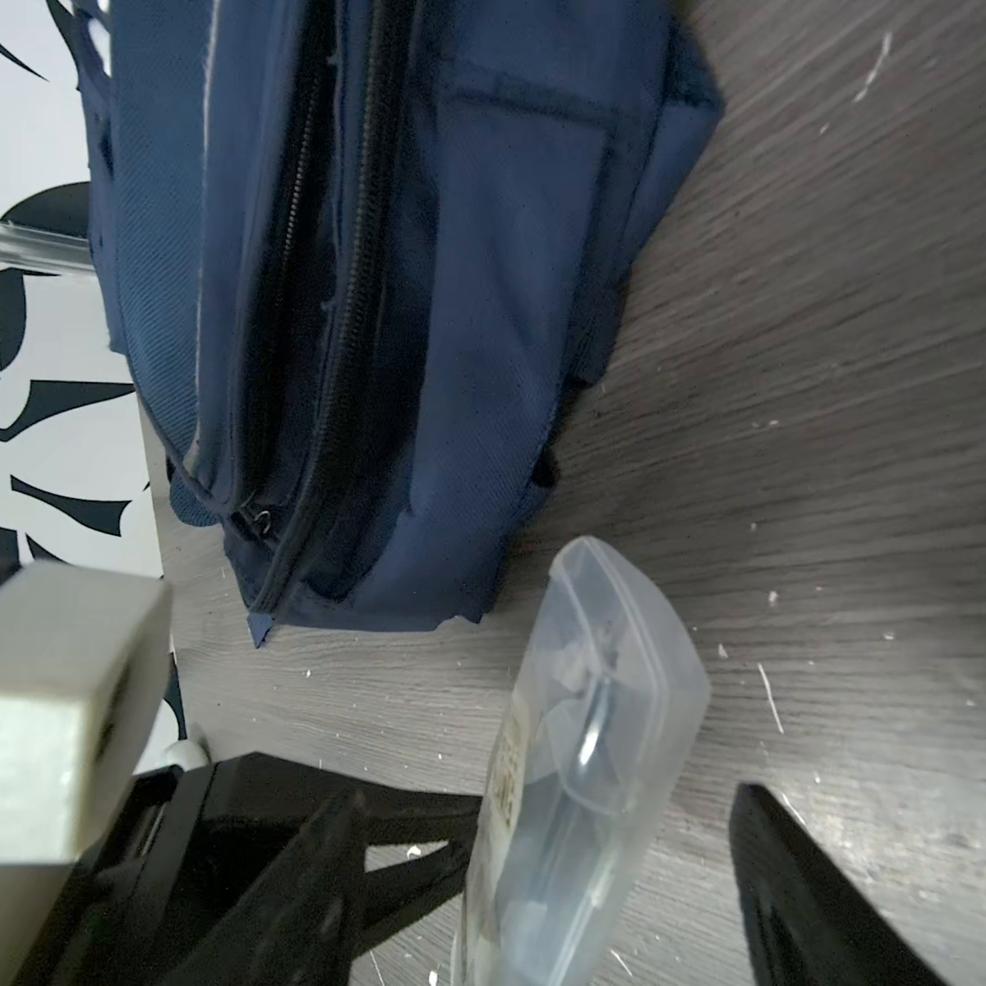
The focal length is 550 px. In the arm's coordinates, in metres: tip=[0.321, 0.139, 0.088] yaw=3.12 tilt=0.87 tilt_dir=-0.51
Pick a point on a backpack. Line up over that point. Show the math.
Backpack: pixel (382, 182)
Where the gripper would land: (773, 684)
Gap right in the picture ≈ -0.065 m
Gap up in the picture ≈ 0.116 m
Picture right, in the arm's axes = (cos(yaw), sin(yaw)) = (cos(3.12), sin(3.12)) = (-1.000, 0.022)
Picture up, in the arm's axes = (-sin(yaw), cos(yaw)) = (-0.022, -1.000)
Move = gap right × picture right + gap up × picture up = -0.065 × (-1.000, 0.022) + 0.116 × (-0.022, -1.000) = (0.062, -0.117) m
Goal = tip + move = (0.321, 0.139) + (0.062, -0.117) = (0.383, 0.022) m
Distance to move = √(0.062² + (-0.117)²) = 0.132 m
Lined up before the move (within 0.02 m)? 0.132 ≥ 0.02, so no
